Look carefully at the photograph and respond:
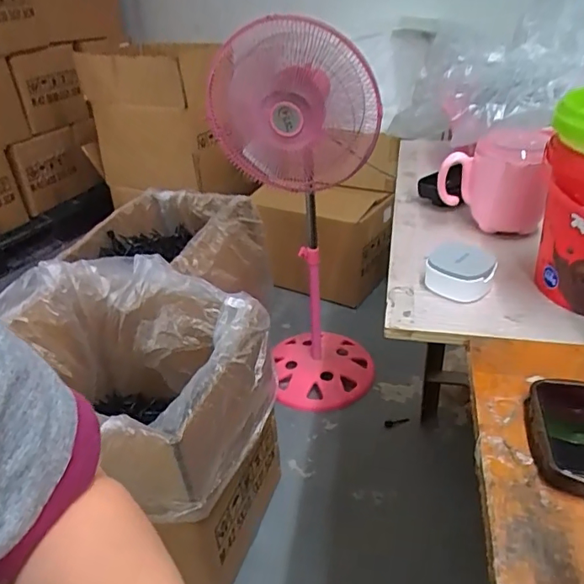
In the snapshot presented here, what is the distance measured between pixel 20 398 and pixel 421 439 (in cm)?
109.3

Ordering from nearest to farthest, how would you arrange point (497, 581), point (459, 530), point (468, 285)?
point (497, 581) → point (468, 285) → point (459, 530)

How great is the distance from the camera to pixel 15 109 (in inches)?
83.75

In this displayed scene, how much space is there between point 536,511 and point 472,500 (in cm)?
83.4

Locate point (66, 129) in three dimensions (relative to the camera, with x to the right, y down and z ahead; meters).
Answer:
(-0.960, -0.695, 2.216)

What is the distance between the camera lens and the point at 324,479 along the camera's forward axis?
1.156 metres

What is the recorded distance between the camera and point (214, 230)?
120.1 cm

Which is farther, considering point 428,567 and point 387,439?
point 387,439

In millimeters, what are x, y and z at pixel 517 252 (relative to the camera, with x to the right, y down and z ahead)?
(224, -40, 512)

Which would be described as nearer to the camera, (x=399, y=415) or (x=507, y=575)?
(x=507, y=575)

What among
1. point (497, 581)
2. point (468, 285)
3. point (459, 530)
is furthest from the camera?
point (459, 530)

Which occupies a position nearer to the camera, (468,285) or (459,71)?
(468,285)

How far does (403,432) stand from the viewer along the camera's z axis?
1221 mm

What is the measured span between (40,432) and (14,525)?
1.50 inches

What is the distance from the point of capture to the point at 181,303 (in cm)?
91.2

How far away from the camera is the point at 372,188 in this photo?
1.593 metres

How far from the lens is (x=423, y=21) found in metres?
1.453

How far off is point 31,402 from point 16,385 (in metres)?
0.011

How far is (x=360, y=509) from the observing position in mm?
1110

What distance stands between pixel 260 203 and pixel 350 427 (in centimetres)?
75.8

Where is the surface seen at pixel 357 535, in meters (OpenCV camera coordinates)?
(0.137, 0.513, 1.093)

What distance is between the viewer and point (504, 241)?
20.83 inches

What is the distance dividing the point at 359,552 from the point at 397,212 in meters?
0.801
